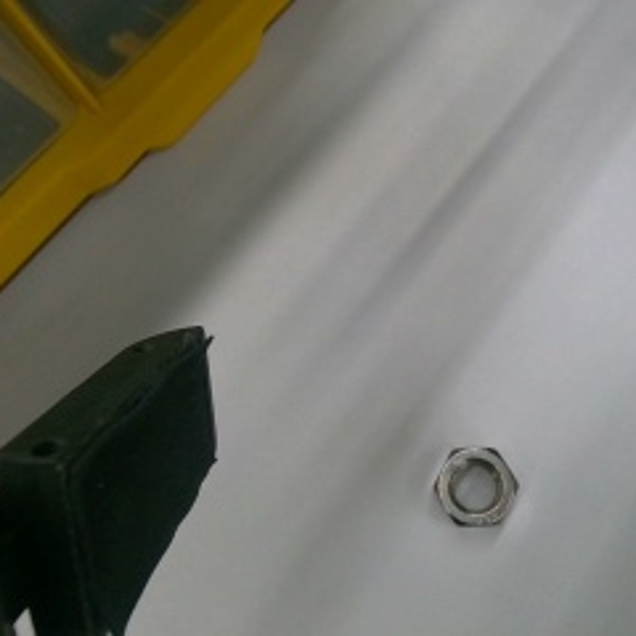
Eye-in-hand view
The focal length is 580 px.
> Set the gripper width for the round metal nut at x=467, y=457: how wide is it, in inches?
To fit around the round metal nut at x=467, y=457, the fingers should spread 0.9 inches.
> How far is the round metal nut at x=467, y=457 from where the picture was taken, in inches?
Along the camera's viewing axis, the round metal nut at x=467, y=457 is 6.4 inches out.
